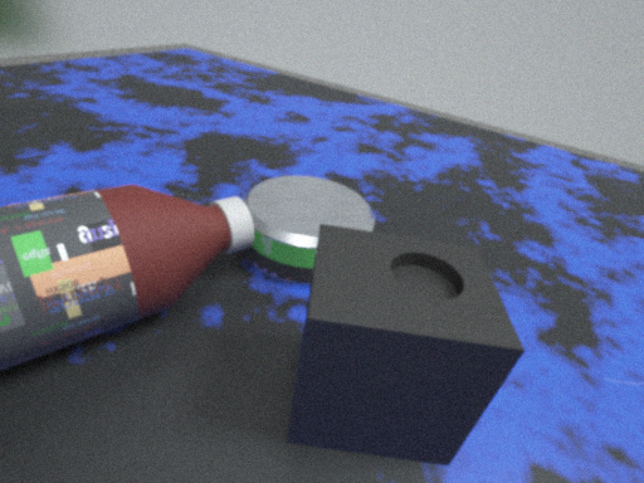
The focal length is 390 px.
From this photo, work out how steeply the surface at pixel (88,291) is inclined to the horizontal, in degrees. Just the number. 73
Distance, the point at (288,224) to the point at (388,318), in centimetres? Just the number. 11
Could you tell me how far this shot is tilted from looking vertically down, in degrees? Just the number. 56
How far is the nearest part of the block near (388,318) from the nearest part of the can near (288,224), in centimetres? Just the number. 4
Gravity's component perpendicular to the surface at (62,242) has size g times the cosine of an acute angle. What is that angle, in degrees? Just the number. 34
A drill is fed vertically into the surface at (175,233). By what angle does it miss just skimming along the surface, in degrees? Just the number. 36
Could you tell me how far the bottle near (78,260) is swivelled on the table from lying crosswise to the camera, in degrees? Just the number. 39
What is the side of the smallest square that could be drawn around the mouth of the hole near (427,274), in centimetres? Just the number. 3
